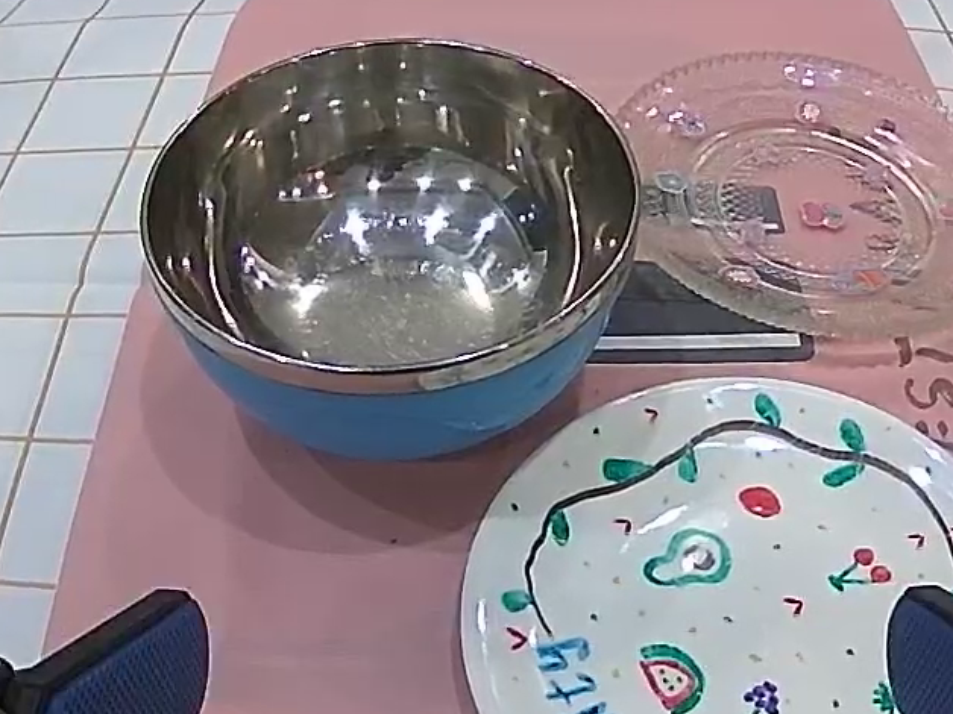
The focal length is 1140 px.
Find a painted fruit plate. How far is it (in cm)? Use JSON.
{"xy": [688, 575], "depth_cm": 28.8}
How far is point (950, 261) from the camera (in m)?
0.379
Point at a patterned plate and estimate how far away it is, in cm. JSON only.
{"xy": [823, 199], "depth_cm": 40.0}
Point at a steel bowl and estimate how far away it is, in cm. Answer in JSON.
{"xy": [384, 240], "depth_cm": 32.8}
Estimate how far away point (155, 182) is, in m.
0.283
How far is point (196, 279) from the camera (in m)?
0.285
